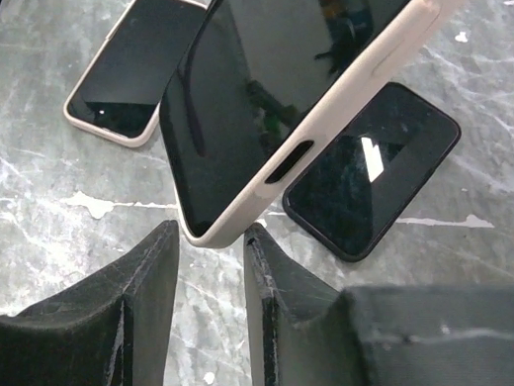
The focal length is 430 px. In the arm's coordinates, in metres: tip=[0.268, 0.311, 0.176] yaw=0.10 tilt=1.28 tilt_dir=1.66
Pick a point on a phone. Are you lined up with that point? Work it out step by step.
Phone: at (110, 107)
Where the gripper would land, going straight down: (210, 233)
Error right in the image: about -0.088 m
Error up in the image: about 0.149 m
Image right, in the arm's axes = (cos(yaw), sin(yaw)) = (cos(0.10), sin(0.10)) = (0.995, 0.100)
Image up, in the arm's axes = (-sin(yaw), cos(yaw)) = (-0.100, 0.995)
Move = error right * image right + error up * image up = -0.088 * (0.995, 0.100) + 0.149 * (-0.100, 0.995) = (-0.102, 0.139) m
Target = tip + move = (0.268, 0.311) + (-0.102, 0.139) = (0.166, 0.450) m
Distance to move = sqrt((-0.102)^2 + 0.139^2) = 0.172 m
Lined up (within 0.02 m)? 0.172 >= 0.02, so no
